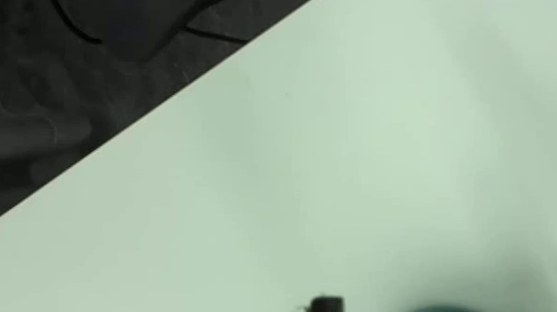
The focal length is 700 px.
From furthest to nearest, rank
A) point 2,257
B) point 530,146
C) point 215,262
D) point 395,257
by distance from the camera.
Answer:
point 2,257 > point 215,262 > point 395,257 > point 530,146

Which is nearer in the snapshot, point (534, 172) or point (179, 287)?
point (534, 172)

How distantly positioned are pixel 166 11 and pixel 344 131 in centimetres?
13.5

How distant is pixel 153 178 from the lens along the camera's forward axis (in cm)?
52.9

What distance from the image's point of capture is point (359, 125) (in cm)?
44.9

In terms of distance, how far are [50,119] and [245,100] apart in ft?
3.619

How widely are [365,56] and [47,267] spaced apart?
0.318 m

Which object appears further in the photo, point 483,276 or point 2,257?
point 2,257

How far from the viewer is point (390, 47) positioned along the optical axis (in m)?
0.433

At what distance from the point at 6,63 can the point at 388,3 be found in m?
1.253

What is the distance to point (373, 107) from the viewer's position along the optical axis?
17.44 inches

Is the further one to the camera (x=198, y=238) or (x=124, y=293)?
(x=124, y=293)

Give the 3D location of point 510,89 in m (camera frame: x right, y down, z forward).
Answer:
(0.136, -0.040, 0.400)

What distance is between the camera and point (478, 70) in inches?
16.07

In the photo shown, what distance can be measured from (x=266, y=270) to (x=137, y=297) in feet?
0.383

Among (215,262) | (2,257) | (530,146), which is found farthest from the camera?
(2,257)

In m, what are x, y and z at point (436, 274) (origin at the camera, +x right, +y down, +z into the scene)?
(0.101, 0.076, 0.435)

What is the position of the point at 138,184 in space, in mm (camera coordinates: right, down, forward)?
(-100, 22, 536)

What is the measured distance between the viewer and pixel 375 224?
1.481ft

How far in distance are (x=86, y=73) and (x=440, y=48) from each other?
4.046 ft

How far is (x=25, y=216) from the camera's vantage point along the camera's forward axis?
1.937 feet

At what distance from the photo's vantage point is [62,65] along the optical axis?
1.560 m

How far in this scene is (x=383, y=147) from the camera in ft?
1.453
